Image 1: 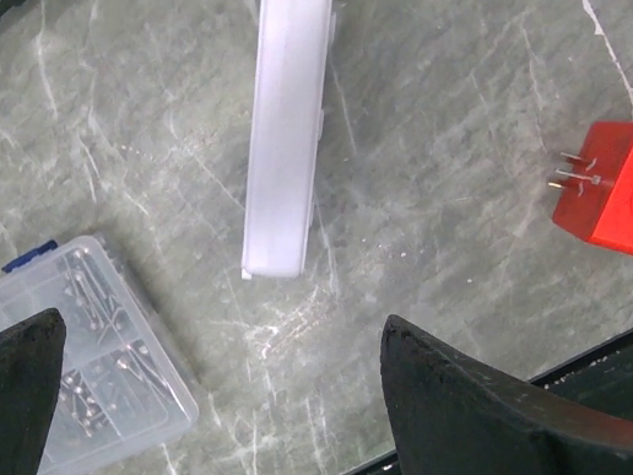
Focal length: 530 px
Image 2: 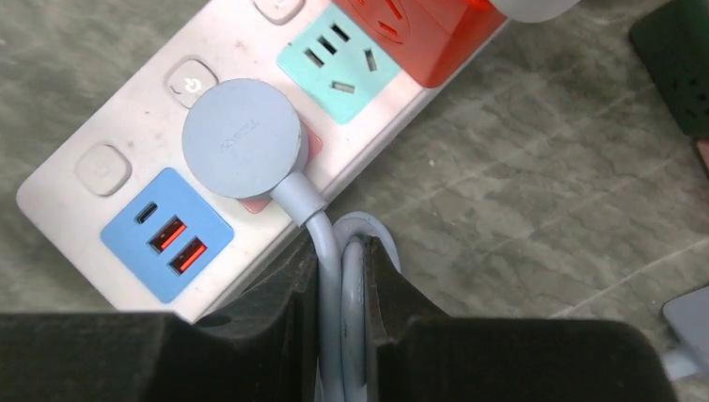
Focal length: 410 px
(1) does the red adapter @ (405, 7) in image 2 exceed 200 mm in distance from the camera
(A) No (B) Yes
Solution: A
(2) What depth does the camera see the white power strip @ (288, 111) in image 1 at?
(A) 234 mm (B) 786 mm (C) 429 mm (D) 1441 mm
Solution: A
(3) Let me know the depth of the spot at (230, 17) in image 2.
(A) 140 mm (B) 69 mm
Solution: A
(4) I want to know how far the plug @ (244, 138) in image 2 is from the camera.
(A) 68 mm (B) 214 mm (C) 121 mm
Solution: C
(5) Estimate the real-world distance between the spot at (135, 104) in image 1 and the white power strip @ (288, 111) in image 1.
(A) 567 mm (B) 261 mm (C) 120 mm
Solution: C
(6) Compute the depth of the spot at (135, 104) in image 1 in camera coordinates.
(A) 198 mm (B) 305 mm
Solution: B
